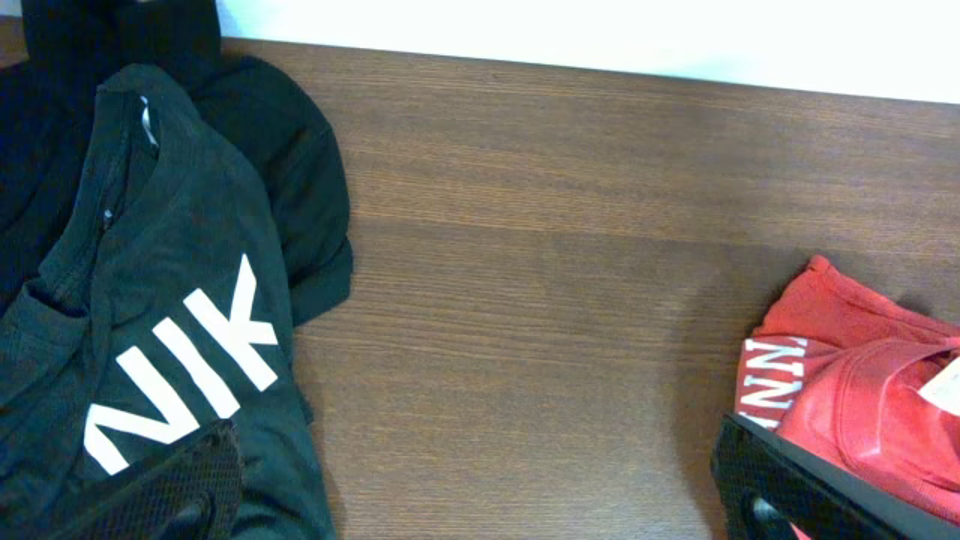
sensor-to-cloth at (845, 353) distance	35.0 cm.
